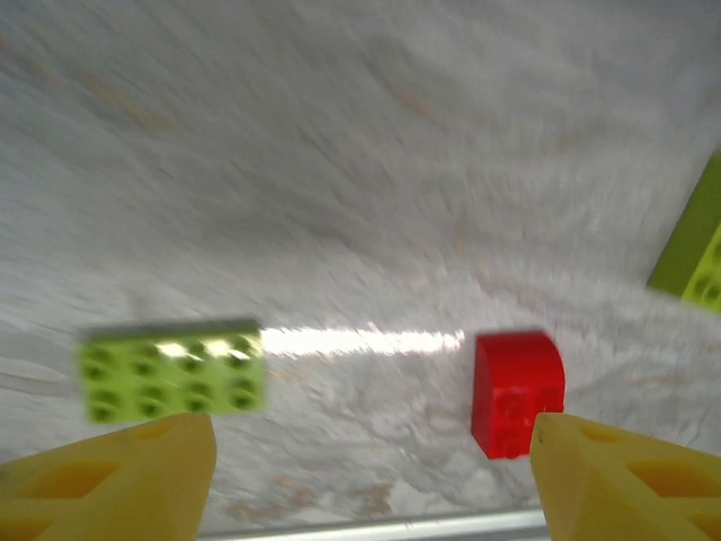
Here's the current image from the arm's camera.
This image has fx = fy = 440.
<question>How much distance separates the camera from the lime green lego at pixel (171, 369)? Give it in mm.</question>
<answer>I'd estimate 158 mm.</answer>
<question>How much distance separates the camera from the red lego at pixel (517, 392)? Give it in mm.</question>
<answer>I'd estimate 175 mm.</answer>
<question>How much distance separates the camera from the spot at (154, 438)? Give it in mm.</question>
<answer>I'd estimate 76 mm.</answer>
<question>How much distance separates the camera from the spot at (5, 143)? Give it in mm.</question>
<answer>I'd estimate 142 mm.</answer>
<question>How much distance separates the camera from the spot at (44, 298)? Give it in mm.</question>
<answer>I'd estimate 155 mm.</answer>
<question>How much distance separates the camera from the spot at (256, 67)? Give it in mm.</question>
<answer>I'd estimate 149 mm.</answer>
